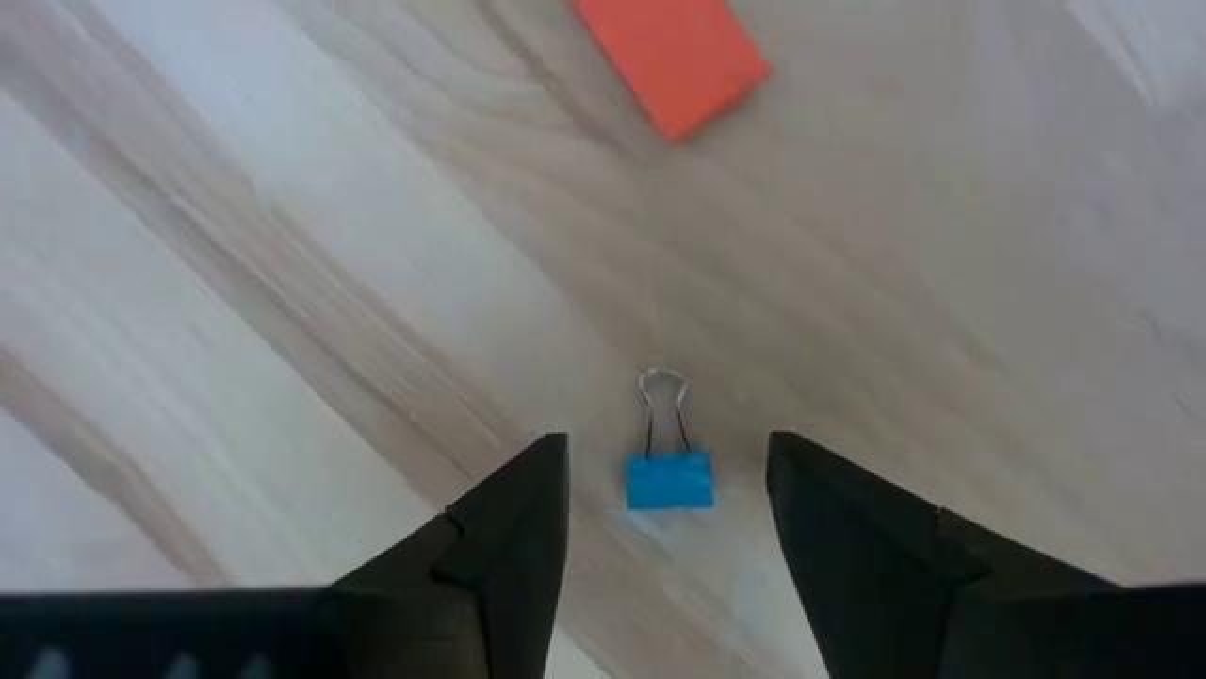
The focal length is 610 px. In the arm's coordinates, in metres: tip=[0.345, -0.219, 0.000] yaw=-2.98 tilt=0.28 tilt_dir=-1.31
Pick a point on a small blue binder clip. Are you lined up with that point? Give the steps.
Small blue binder clip: pixel (671, 478)
Where the gripper would land: (664, 452)
Error right in the image ≈ 0.001 m
Error up in the image ≈ -0.004 m
Image right, in the arm's axes = (cos(yaw), sin(yaw)) = (cos(-2.98), sin(-2.98)) = (-0.987, -0.161)
Image up, in the arm's axes = (-sin(yaw), cos(yaw)) = (0.161, -0.987)
Move = error right × image right + error up × image up = 0.001 × (-0.987, -0.161) + (-0.004) × (0.161, -0.987) = (-0.002, 0.004) m
Target = tip + move = (0.345, -0.219) + (-0.002, 0.004) = (0.343, -0.215) m
Distance to move = √((-0.002)² + 0.004²) = 0.004 m
Lined up (within 0.02 m)? 0.004 < 0.02, so yes
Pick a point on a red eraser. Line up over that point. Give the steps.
Red eraser: pixel (671, 61)
Where the gripper would land: (664, 452)
Error right in the image ≈ 0.000 m
Error up in the image ≈ 0.065 m
Image right, in the arm's axes = (cos(yaw), sin(yaw)) = (cos(-2.98), sin(-2.98)) = (-0.987, -0.161)
Image up, in the arm's axes = (-sin(yaw), cos(yaw)) = (0.161, -0.987)
Move = error right × image right + error up × image up = 0.000 × (-0.987, -0.161) + 0.065 × (0.161, -0.987) = (0.010, -0.064) m
Target = tip + move = (0.345, -0.219) + (0.010, -0.064) = (0.355, -0.283) m
Distance to move = √(0.010² + (-0.064)²) = 0.065 m
Lined up to begin with (within 0.02 m)? 0.065 ≥ 0.02, so no
